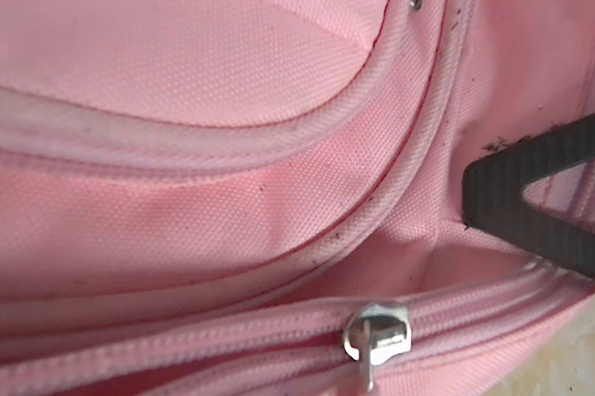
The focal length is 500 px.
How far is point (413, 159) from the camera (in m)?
0.127
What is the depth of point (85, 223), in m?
0.079
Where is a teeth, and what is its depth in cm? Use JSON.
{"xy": [492, 306], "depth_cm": 11.9}
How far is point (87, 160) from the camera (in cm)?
7.7
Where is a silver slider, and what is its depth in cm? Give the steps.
Location: (377, 340)
Edge pixels: (355, 360), (406, 307)
Size in the image = √((406 − 355)² + (360 − 307)²) = 74 px
True size ≈ 1.4 cm
Depth = focal length × true size / size in the image = 500 × 1.4 / 74 = 9.5 cm
